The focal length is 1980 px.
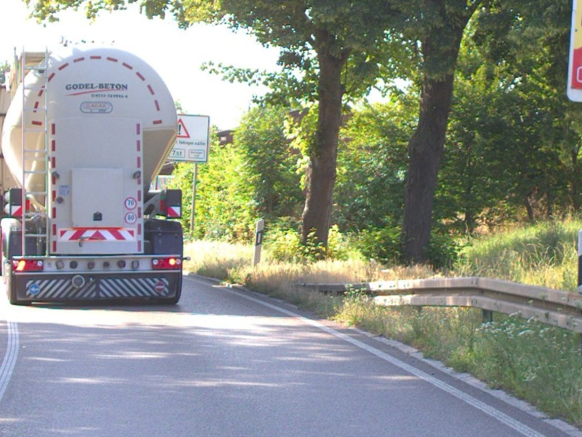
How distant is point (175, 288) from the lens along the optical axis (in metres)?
28.1

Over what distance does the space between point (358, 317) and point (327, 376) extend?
25.0 ft

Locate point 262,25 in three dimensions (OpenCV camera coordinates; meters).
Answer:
(-0.43, -2.95, 30.40)

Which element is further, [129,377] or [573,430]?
[129,377]

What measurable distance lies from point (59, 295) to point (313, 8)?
7179mm

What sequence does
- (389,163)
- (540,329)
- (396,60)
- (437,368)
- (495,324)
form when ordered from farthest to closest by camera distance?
(389,163), (396,60), (495,324), (437,368), (540,329)

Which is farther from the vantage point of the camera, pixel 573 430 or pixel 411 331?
pixel 411 331

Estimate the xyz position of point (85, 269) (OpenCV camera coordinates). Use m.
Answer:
(-2.91, 0.71, 27.90)

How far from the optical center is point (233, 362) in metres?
18.8

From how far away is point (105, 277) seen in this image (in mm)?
28084

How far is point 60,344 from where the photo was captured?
20.8 meters

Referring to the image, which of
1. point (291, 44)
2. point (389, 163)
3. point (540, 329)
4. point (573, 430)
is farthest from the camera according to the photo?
point (389, 163)

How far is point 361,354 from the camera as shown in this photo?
66.2 ft

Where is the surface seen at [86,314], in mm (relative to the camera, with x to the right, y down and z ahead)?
(-2719, 1262, 26304)

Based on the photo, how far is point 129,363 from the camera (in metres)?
18.7

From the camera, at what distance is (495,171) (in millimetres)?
49128

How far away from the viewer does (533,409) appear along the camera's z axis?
1482 cm

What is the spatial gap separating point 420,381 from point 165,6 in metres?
16.9

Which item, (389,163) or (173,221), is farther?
(389,163)

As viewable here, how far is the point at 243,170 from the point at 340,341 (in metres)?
34.4

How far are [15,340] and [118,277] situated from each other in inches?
256

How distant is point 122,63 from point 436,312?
7555 mm

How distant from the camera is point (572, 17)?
2802 cm
